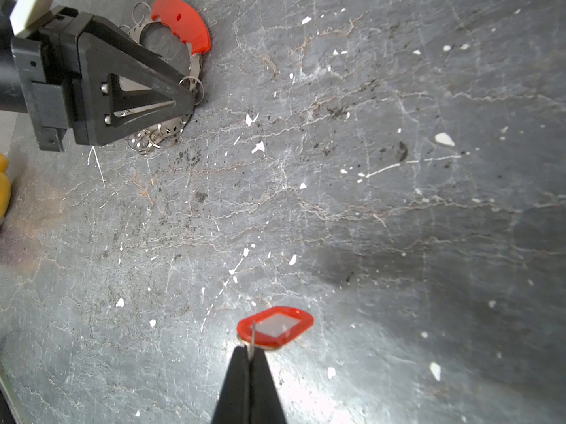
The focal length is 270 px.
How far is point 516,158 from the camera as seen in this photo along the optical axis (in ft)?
0.435

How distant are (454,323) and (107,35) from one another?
270 millimetres

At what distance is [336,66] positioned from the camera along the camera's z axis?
0.577 ft

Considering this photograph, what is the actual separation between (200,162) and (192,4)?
158 millimetres

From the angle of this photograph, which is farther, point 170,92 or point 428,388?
point 170,92

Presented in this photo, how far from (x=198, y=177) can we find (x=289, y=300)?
0.121 meters

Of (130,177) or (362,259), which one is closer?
(362,259)

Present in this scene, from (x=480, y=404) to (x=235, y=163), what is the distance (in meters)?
0.183

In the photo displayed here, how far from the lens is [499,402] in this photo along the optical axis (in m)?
0.125

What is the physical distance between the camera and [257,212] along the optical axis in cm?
18.9

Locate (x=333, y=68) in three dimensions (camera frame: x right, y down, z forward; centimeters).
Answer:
(3.2, -8.7, 17.7)

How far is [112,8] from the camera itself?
0.332m

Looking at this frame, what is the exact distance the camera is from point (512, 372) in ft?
0.408

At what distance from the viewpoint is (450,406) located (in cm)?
13.1

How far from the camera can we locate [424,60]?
0.154m

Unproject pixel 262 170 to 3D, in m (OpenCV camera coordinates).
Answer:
(-0.016, -0.028, 0.191)

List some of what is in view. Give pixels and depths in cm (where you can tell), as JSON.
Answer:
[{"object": "keys", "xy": [275, 326]}, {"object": "dark stone tabletop", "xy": [421, 176], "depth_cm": 14.8}]
